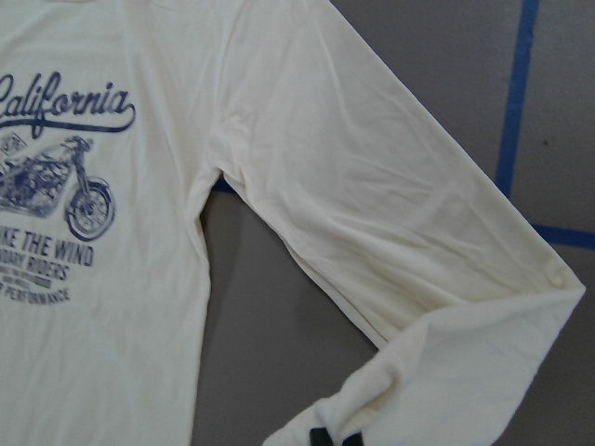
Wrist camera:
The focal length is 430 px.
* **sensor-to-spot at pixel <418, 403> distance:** 8 inches
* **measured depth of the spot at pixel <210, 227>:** 13 inches
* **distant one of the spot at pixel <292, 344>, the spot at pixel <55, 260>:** the spot at pixel <55, 260>
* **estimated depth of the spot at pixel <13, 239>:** 15 inches
